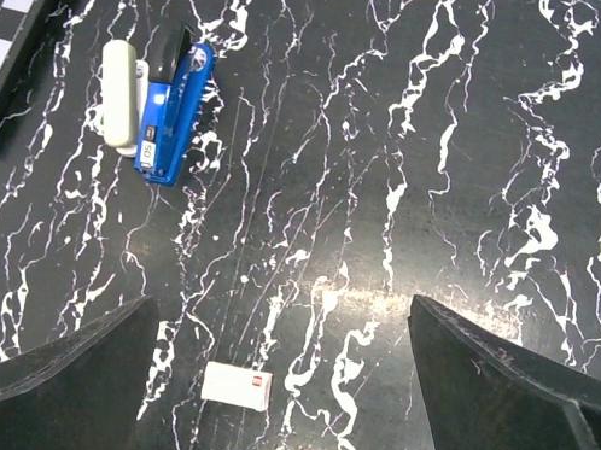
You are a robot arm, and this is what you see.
Would point 79,181 be more than 70 cm from the camera in this shot? Write 1 for yes and 0 for no.
0
How far off is point 100,358 from point 319,399?
32.4 cm
Let me know the depth of point 319,399.
39.7 cm
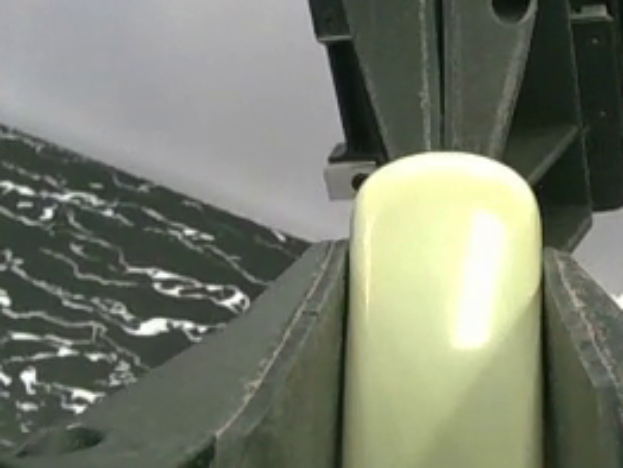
Would point 277,160 be more than 70 cm from the camera in this shot? Write 1 for yes and 0 for no.
1
How far off is point 146,435 from point 34,224?
76.7 cm
Let me know the depth of point 91,191.
87.1 cm
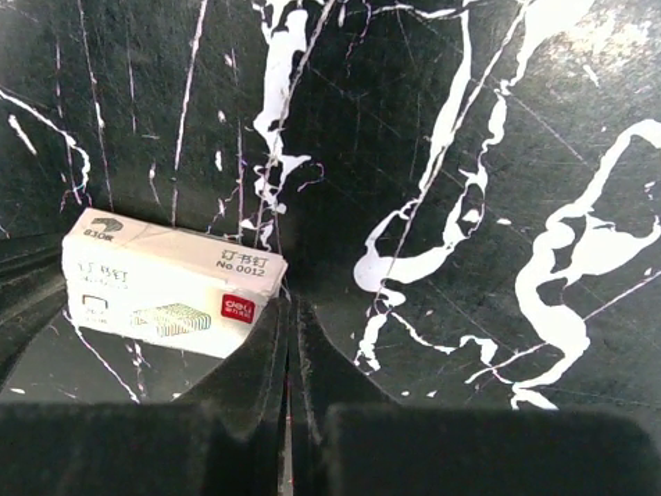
Would point 142,141 be more than 30 cm from the camera in this shot? Write 1 for yes and 0 for no.
0
How far off is point 629,157 from point 142,267?
11.0 cm
Let me know the depth of point 629,157.
11.1 cm
